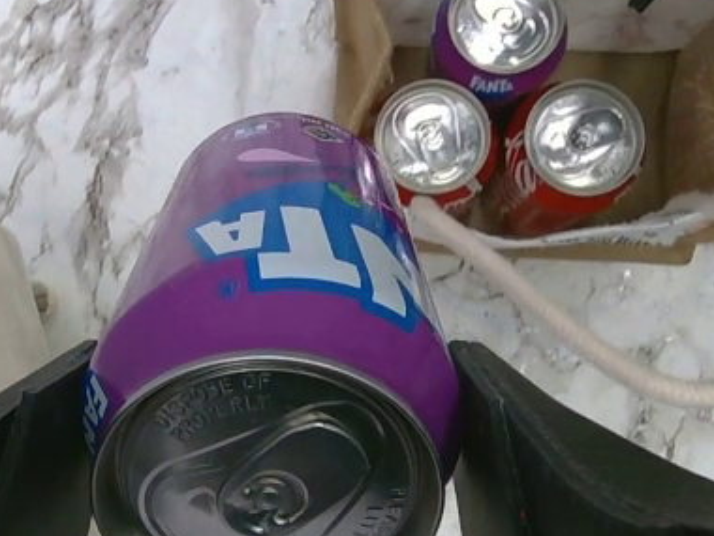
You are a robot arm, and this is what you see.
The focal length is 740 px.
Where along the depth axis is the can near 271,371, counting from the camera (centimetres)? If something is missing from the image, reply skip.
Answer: 10.4cm.
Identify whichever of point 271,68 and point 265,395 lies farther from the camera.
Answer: Point 271,68.
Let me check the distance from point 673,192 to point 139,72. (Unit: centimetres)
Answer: 33.5cm.
